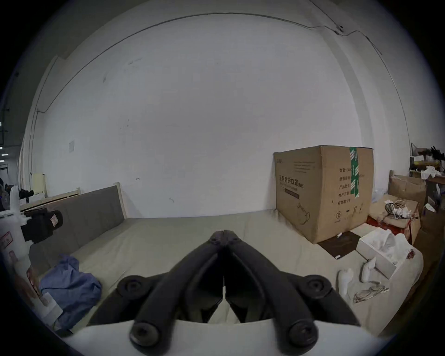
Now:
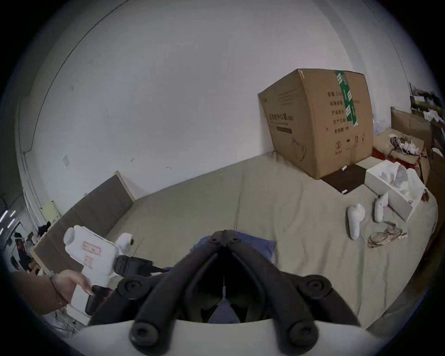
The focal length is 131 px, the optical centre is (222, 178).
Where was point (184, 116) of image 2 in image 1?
[201, 156]
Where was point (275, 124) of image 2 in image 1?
[284, 186]
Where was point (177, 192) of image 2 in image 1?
[174, 227]
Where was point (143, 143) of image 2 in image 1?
[154, 168]
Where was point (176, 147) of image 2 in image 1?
[184, 182]
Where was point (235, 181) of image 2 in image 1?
[237, 233]
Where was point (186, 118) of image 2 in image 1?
[203, 159]
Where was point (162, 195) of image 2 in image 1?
[157, 225]
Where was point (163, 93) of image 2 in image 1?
[188, 127]
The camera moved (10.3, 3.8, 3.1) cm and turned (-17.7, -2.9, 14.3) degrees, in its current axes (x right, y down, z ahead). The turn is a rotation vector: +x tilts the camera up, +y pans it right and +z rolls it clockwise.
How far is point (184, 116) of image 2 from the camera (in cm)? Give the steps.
Same point in image 1: (201, 156)
Lens distortion: too large to triangulate
Depth by eye ≈ 95.1 cm
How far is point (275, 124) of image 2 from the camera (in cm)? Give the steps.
Same point in image 1: (284, 186)
Lens distortion: too large to triangulate
Depth by eye ≈ 81.9 cm
